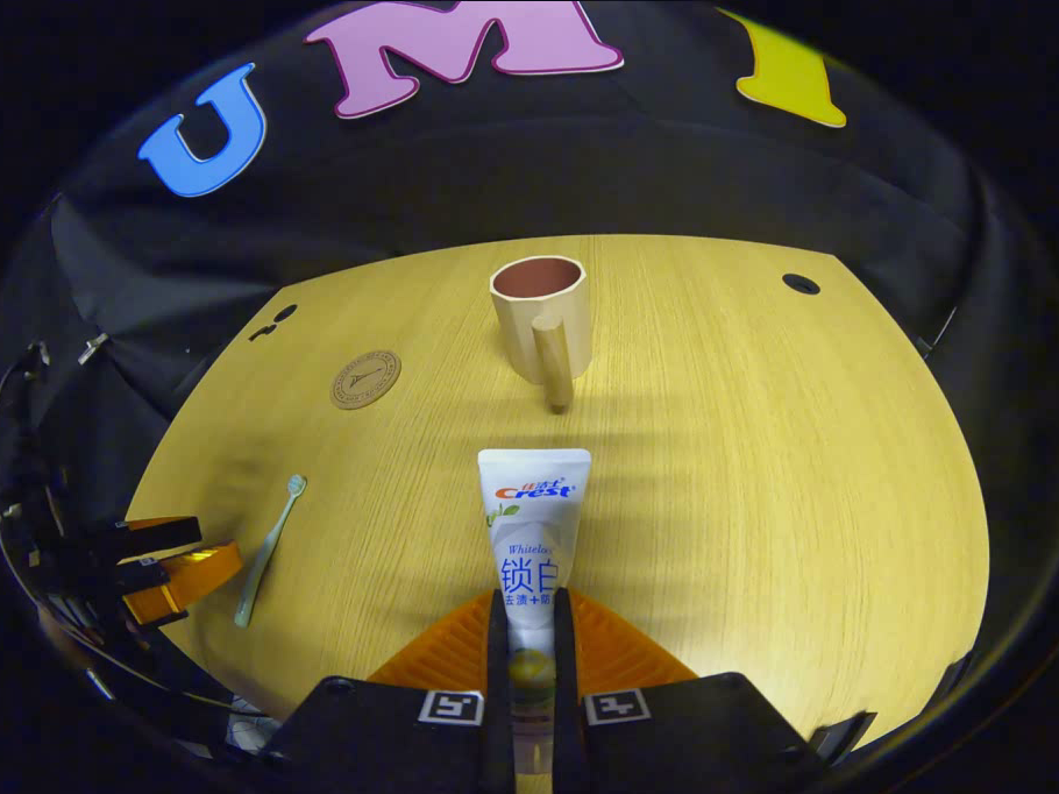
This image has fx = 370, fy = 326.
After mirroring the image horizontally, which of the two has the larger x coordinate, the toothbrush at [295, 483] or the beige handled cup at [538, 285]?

The toothbrush.

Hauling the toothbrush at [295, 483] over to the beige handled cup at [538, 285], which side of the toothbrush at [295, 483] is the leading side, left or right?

Right.

